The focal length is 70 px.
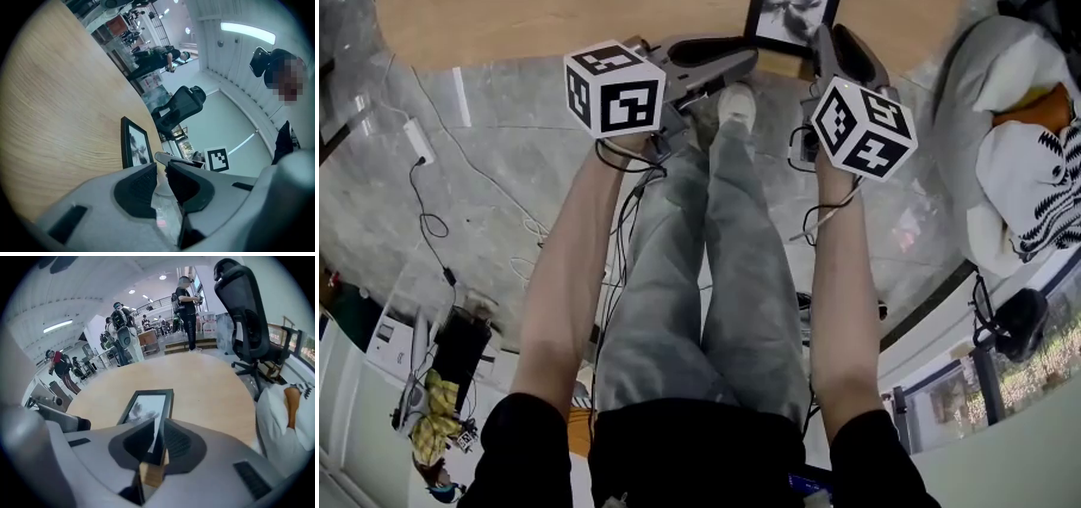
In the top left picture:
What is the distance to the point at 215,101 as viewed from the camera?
2.043 m

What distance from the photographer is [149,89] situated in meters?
2.489

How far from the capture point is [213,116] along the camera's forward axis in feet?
6.259

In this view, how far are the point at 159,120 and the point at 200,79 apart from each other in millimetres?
2701

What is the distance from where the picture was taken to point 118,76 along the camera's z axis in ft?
0.914

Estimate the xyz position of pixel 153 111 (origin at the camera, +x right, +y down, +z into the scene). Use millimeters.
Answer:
(-106, -229, 1178)

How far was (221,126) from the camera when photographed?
1708 mm

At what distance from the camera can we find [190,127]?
2.070m

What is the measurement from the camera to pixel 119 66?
4.572 ft

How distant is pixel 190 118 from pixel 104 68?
2.291 metres

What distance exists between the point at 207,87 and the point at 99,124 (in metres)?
2.993

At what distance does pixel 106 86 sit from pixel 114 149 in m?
0.181

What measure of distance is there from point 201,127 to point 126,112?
213.3 cm

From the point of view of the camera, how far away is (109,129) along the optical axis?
0.139 m

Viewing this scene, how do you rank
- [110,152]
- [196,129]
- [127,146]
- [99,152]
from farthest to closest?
[196,129], [127,146], [110,152], [99,152]

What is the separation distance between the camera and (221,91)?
2044 millimetres

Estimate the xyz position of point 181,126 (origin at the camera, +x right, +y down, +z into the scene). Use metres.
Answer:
(0.662, 0.017, 2.196)

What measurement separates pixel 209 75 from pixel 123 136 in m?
3.585

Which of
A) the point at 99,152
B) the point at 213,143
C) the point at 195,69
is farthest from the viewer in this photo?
the point at 195,69

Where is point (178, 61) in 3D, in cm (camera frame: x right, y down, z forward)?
(128.1, -451.6, 412.5)

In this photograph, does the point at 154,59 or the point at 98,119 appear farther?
the point at 154,59

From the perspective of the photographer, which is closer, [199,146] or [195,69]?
[199,146]

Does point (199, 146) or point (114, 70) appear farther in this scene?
point (199, 146)
